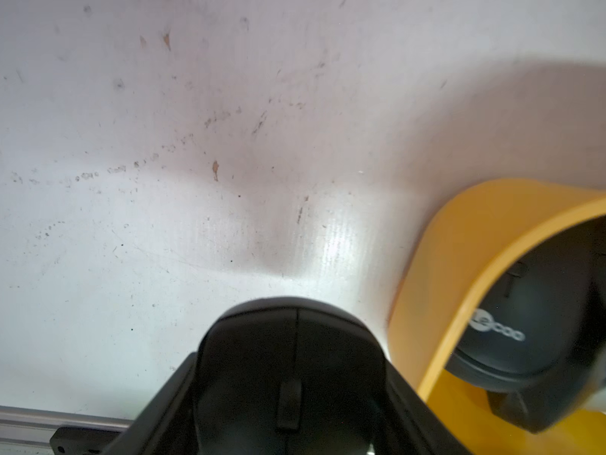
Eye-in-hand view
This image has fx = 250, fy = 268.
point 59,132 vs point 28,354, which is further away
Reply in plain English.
Between point 59,132 and point 28,354, the one lying at greater depth is point 28,354.

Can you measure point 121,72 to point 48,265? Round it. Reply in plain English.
The distance from point 121,72 to point 48,265 is 14 cm.

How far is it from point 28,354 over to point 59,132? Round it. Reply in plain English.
distance from point 28,354 to point 59,132 is roughly 19 cm

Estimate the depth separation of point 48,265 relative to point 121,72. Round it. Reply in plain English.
Relative to point 121,72, point 48,265 is further back by 4 cm.

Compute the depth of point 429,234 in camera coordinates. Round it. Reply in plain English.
The range from the camera to point 429,234 is 15 cm.

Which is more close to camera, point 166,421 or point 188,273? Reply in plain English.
Measured from the camera, the closer of point 166,421 and point 188,273 is point 166,421.

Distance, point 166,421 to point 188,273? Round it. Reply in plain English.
Point 188,273 lies at a distance from point 166,421 of about 12 cm.

